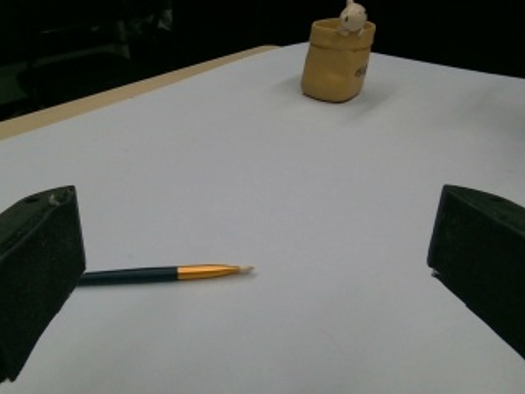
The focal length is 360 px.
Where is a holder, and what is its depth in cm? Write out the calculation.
Position in the image: (338, 63)
Edge pixels: (309, 45), (369, 57)
Apparent span = sqrt((369 - 309)^2 + (57 - 45)^2) = 61 px
Physical span: about 6.9 cm
Depth = focal length * physical span / apparent span = 360 * 6.9 / 61 = 40.7 cm
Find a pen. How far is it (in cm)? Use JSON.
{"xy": [163, 273], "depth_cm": 20.1}
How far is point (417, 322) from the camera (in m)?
0.181
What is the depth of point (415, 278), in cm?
20.4
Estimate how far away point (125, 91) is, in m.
0.510
